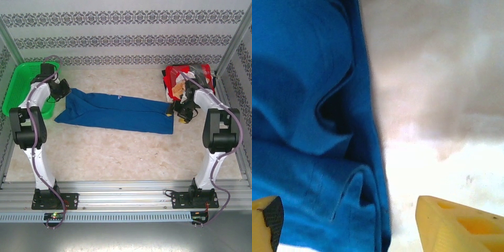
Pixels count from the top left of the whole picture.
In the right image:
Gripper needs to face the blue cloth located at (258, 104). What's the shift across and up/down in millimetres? That's 55mm to the left and 30mm up.
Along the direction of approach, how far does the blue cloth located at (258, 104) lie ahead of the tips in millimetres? Approx. 50mm.
